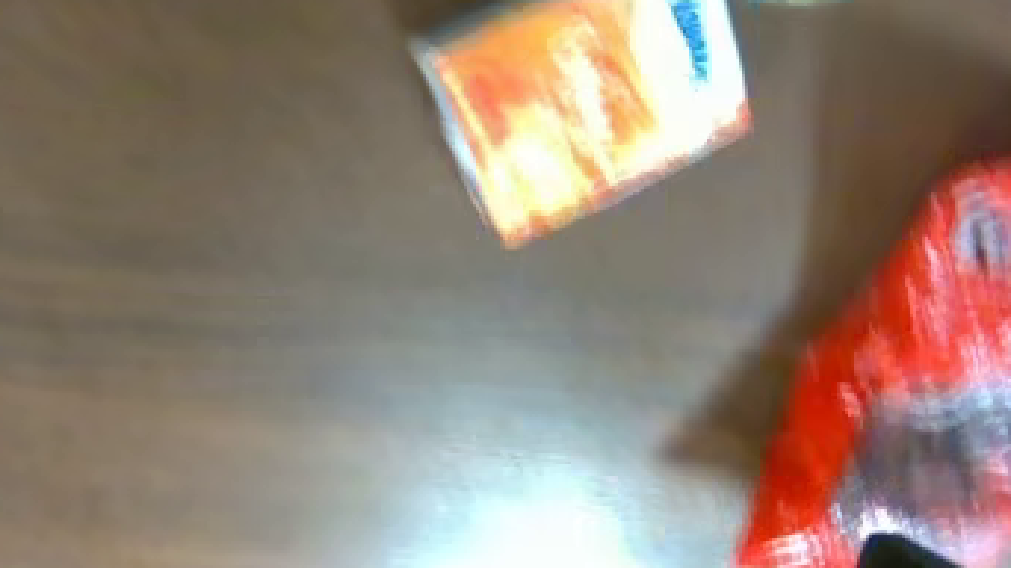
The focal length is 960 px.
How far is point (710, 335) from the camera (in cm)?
30.3
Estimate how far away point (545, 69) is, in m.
0.23
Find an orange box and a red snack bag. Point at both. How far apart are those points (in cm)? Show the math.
Orange box: at (589, 75), depth ≈ 23.8 cm
Red snack bag: at (962, 374), depth ≈ 28.9 cm
Difference in the image plane ≈ 14.8 cm
Depth difference = 28.9 − 23.8 = 5.1 cm
Straight-line distance = √(difference in the image plane² + depth difference²) = √(14.8² + 5.1²) = 15.7 cm
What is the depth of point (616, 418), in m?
0.31
